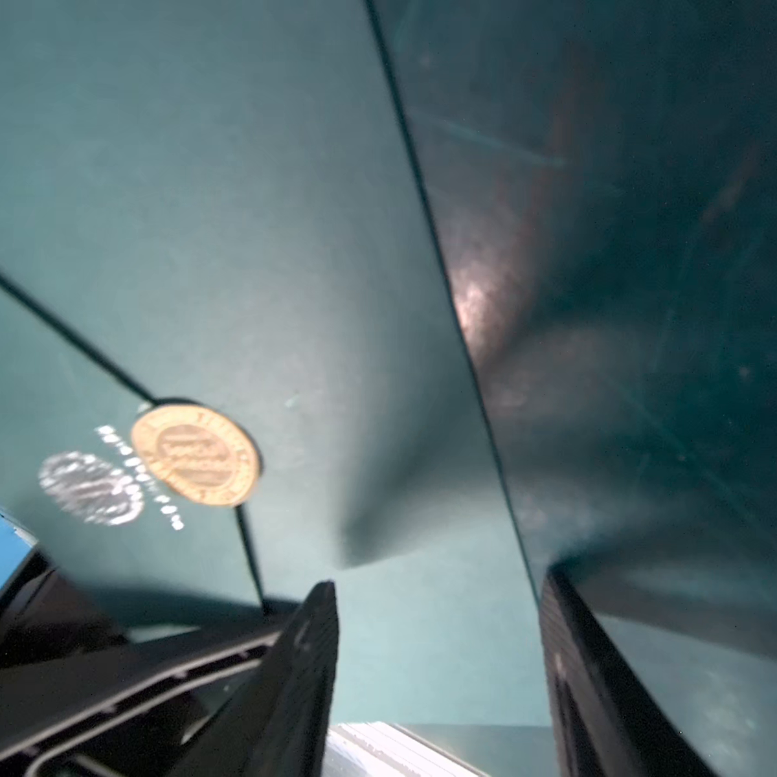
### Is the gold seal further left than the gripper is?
Yes.

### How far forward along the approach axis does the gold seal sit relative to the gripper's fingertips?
2.0cm.

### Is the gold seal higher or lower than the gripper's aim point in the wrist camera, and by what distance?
Up by 2.5cm.

